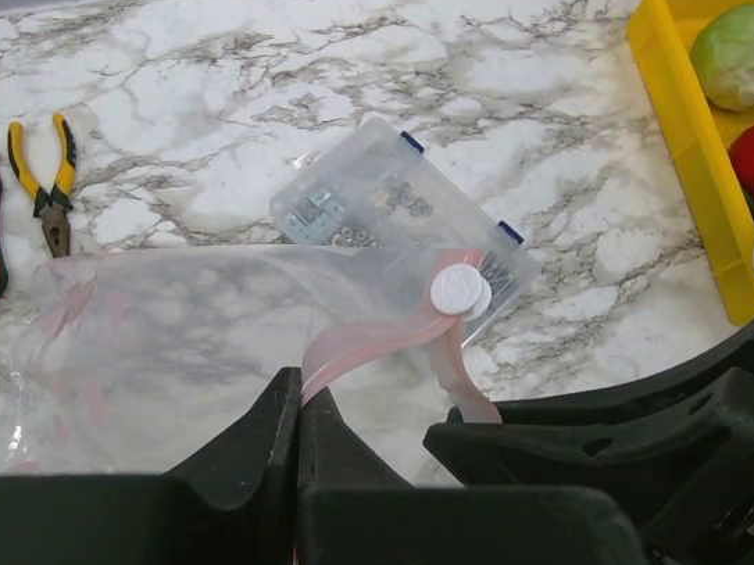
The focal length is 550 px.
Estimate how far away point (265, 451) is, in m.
0.091
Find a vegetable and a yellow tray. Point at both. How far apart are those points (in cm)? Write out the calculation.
Vegetable: pixel (728, 47), depth ≈ 50.3 cm
Yellow tray: pixel (731, 225), depth ≈ 46.3 cm
Offset in the image plane ≈ 17.5 cm
Depth offset = 50.3 - 46.3 = 4.0 cm
Straight-line distance = √(offset in the image plane² + depth offset²) = √(17.5² + 4.0²) = 18.0 cm
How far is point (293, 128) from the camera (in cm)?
52.5
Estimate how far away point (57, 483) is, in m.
0.034
